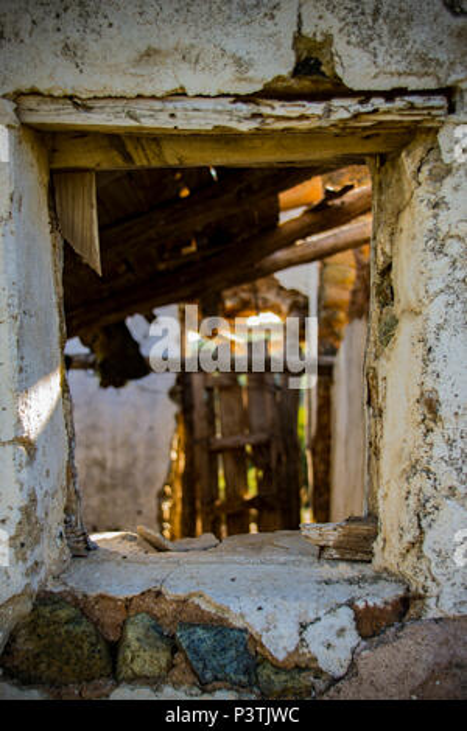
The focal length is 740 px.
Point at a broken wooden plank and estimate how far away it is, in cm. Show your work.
Location: (224, 112)
Endpoints: (19, 115), (445, 112)
Apparent size = √((445 - 19)² + (115 - 112)²) = 426 px
Physical size ≈ 91.3 cm
Distance from the camera = focal length · physical size / apparent size = 740 · 91.3 / 426 = 158.6 cm
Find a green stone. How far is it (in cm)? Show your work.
Location: (218, 654)
Endpoints: (178, 627), (254, 677)
Apparent size = √((254 - 178)² + (677 - 627)²) = 91 px
Physical size ≈ 19.9 cm
Distance from the camera = focal length · physical size / apparent size = 740 · 19.9 / 91 = 161.8 cm
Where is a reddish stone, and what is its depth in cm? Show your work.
Location: (379, 616)
Endpoints: (357, 624), (407, 604)
Apparent size = √((407 - 357)² + (624 - 604)²) = 54 px
Physical size ≈ 12.0 cm
Distance from the camera = focal length · physical size / apparent size = 740 · 12.0 / 54 = 164.4 cm
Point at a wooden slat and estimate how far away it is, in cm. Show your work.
Location: (218, 150)
Endpoints: (50, 153), (411, 137)
Apparent size = √((411 - 50)² + (153 - 137)²) = 361 px
Physical size ≈ 84.9 cm
Distance from the camera = focal length · physical size / apparent size = 740 · 84.9 / 361 = 174.0 cm
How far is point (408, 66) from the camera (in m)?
1.562
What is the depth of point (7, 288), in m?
1.560
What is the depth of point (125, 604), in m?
1.688
